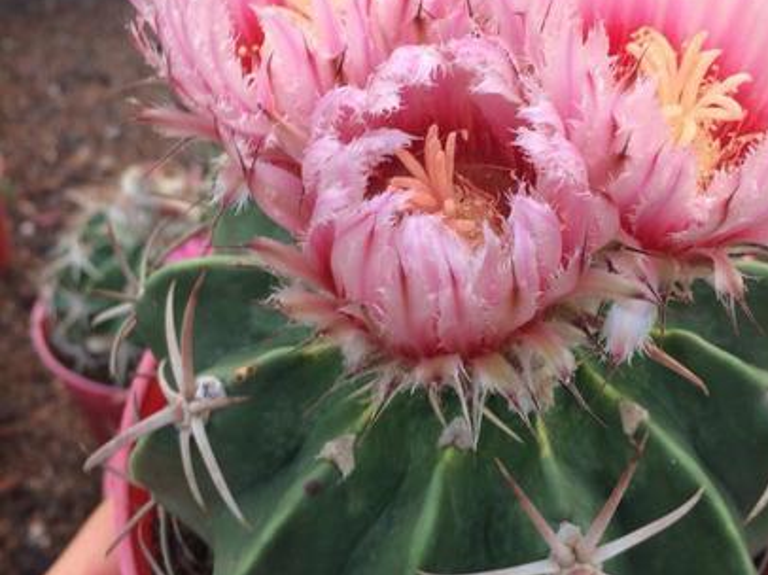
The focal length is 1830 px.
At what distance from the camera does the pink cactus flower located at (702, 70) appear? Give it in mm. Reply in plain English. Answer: Roughly 191 mm from the viewpoint.
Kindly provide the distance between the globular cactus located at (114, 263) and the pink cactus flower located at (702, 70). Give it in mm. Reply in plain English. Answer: Around 137 mm, point to point.
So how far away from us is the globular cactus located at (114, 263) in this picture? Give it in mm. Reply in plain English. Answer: The camera is 297 mm from the globular cactus located at (114, 263).
